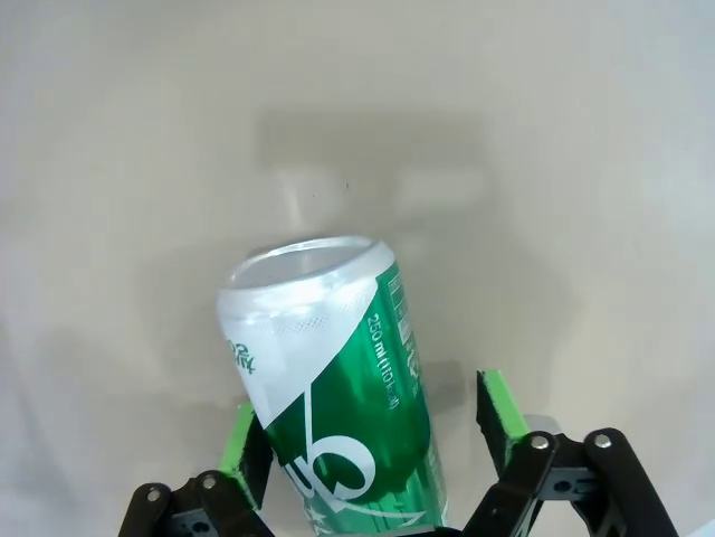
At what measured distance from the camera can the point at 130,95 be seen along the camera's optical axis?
12.2 cm

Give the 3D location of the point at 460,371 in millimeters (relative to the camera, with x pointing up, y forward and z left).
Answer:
(-38, 153, -40)

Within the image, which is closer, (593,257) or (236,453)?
(236,453)

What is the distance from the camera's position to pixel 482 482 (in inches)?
6.61

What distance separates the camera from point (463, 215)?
13.9 cm

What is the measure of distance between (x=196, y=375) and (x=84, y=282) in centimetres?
5.9

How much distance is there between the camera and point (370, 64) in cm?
12.6

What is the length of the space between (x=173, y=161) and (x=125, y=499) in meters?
0.167

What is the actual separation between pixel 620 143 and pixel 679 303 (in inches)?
3.41

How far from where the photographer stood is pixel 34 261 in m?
0.132

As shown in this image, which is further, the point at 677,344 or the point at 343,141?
the point at 677,344

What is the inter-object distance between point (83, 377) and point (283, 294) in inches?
4.68

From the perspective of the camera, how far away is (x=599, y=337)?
155 mm

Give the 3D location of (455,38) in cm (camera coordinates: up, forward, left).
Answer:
(8.4, 12.5, -3.4)

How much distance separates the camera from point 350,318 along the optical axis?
3.92 inches

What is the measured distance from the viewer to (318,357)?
3.90 inches

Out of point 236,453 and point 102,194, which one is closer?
point 236,453

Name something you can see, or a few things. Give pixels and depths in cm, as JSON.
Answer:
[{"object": "can", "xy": [335, 380], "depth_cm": 10.0}]
